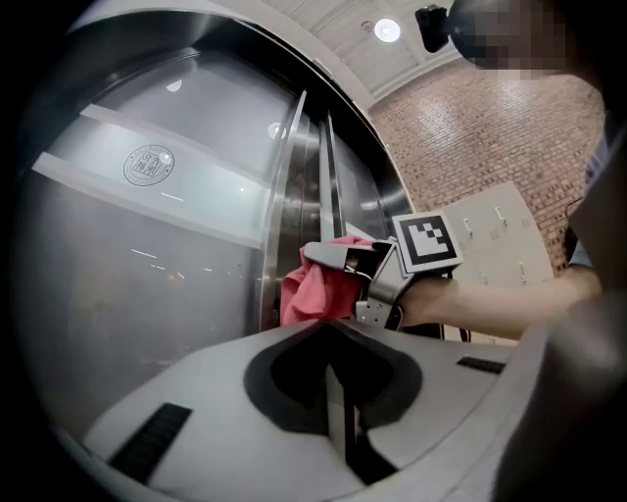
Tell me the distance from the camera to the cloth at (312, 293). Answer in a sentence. I'd estimate 17.8 centimeters.
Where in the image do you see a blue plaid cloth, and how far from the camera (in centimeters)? I don't see the blue plaid cloth anywhere in the frame.
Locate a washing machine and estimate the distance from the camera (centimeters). This photo doesn't show any washing machine.
